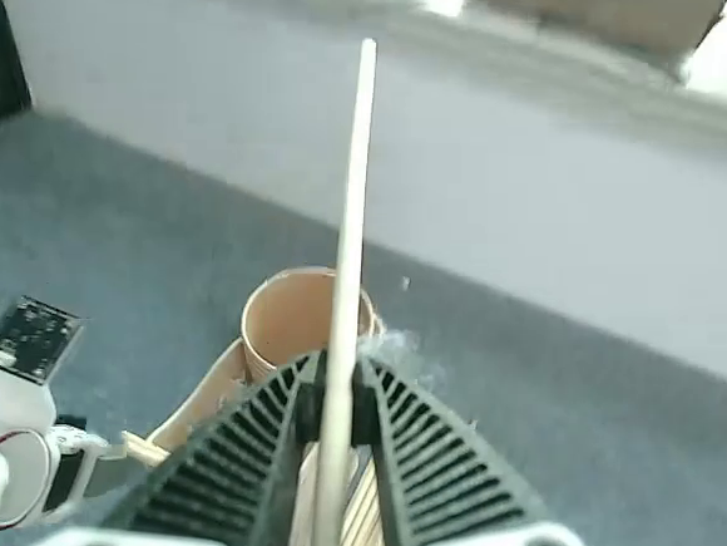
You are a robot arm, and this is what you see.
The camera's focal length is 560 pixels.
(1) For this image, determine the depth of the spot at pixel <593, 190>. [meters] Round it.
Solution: The spot at pixel <593, 190> sits about 0.52 meters away.
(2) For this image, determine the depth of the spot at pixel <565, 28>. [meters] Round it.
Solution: The spot at pixel <565, 28> sits about 0.45 meters away.
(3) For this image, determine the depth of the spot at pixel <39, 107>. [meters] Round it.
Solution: The spot at pixel <39, 107> sits about 0.78 meters away.
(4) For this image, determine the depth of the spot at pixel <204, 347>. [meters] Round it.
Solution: The spot at pixel <204, 347> sits about 0.53 meters away.
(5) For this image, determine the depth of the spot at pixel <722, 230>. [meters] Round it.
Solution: The spot at pixel <722, 230> sits about 0.49 meters away.
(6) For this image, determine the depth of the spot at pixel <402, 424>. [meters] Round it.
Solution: The spot at pixel <402, 424> sits about 0.10 meters away.
